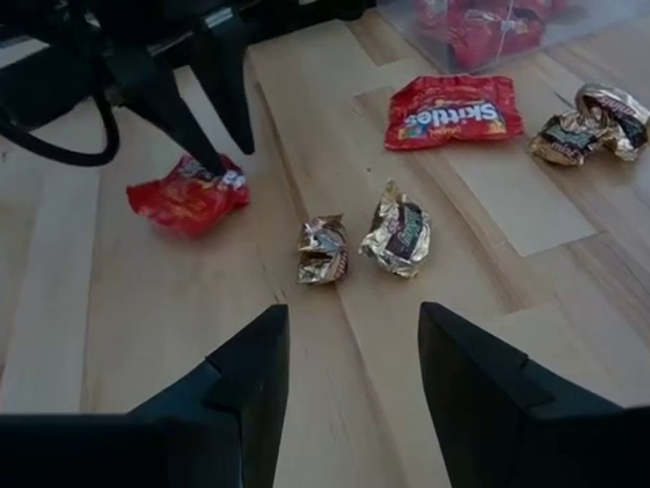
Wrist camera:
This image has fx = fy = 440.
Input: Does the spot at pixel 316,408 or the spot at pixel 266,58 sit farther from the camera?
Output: Looks like the spot at pixel 266,58.
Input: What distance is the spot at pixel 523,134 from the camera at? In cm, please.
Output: It's roughly 28.1 cm from the lens.
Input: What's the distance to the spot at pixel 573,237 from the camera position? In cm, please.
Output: Approximately 22.9 cm.
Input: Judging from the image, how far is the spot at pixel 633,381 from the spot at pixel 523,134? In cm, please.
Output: They're about 15.8 cm apart.
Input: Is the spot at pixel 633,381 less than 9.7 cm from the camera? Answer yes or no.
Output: no
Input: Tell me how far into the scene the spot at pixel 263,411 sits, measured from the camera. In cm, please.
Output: 7.4 cm, roughly.
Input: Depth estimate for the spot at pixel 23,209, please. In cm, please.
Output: Roughly 31.0 cm from the viewpoint.
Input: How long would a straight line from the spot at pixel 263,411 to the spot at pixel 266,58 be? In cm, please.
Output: Just about 37.4 cm.
